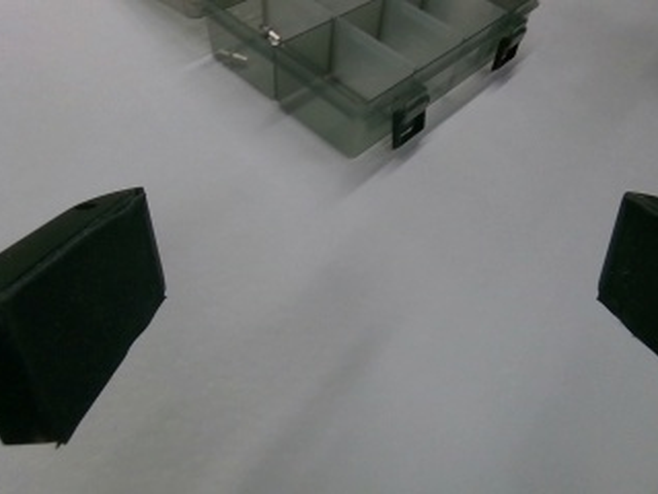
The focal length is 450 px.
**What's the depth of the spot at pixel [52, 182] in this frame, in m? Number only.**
0.229

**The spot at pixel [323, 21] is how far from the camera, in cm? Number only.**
25.7

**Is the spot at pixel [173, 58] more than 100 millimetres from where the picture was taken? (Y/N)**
Y

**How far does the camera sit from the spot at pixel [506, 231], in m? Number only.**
0.239

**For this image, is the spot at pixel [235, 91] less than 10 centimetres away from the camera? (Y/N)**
N

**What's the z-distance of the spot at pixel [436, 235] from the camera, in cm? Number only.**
23.3

